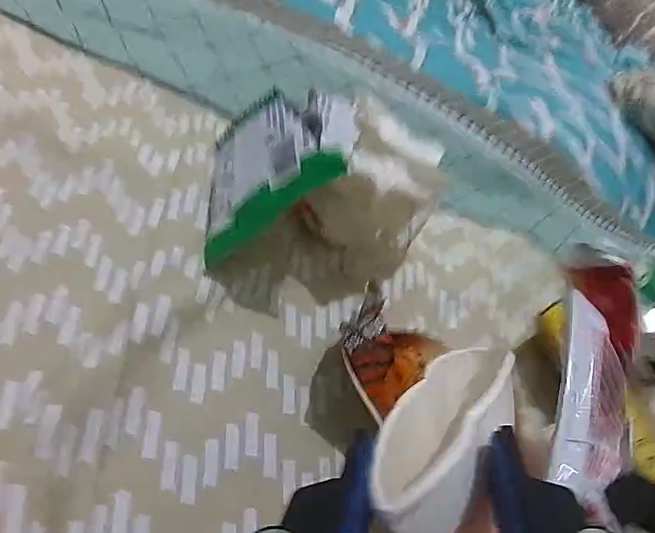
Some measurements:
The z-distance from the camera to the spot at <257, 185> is 19.8 cm.
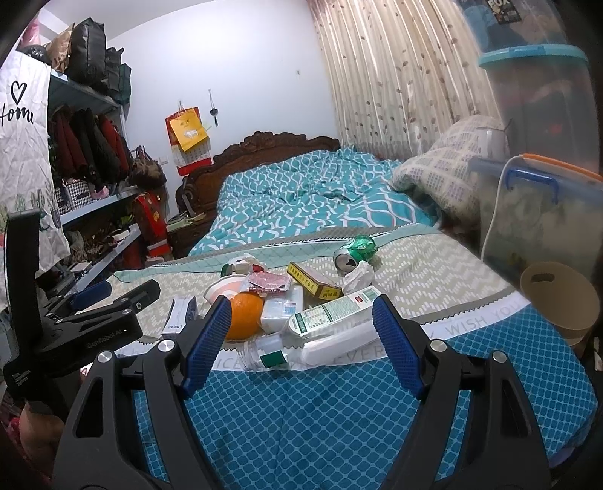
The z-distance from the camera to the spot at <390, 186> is 95.9 cm.
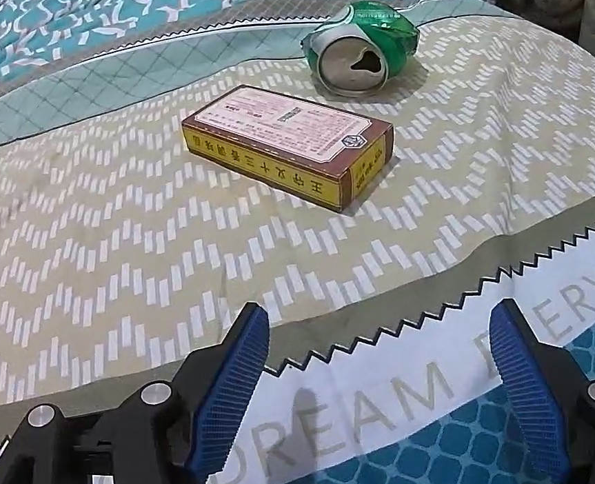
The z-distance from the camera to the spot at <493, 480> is 11.6 cm.
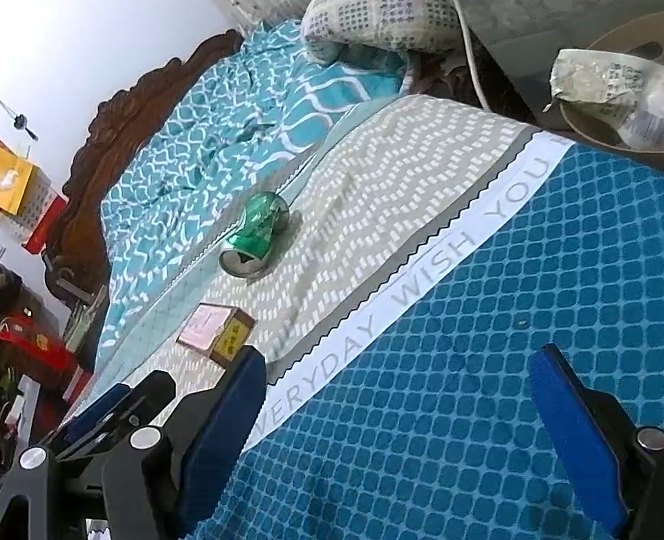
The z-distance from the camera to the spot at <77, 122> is 195.9 cm.
